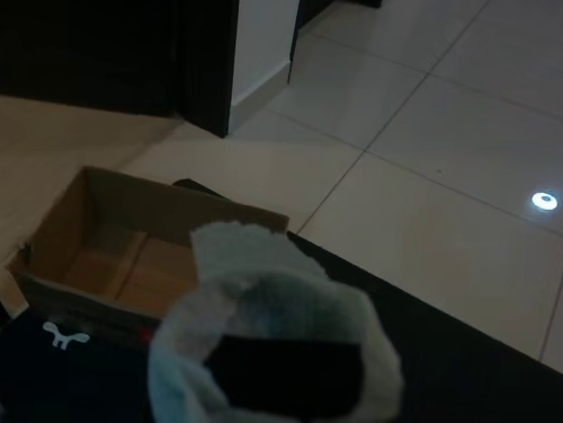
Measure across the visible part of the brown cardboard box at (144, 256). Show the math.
True size ≈ 32.6 cm
Edge pixels: (122, 341), (164, 185)
Size in pixels = √((164 - 122)² + (341 - 185)²) = 162 px
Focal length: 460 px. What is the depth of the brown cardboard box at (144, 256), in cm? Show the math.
Distance from the camera = focal length · true size / size in pixels = 460 · 32.6 / 162 = 92.6 cm
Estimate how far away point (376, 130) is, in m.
1.506
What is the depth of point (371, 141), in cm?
145.6
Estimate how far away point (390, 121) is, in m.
1.540
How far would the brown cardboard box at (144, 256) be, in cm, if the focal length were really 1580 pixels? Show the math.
Distance from the camera = focal length · true size / size in pixels = 1580 · 32.6 / 162 = 318.0 cm
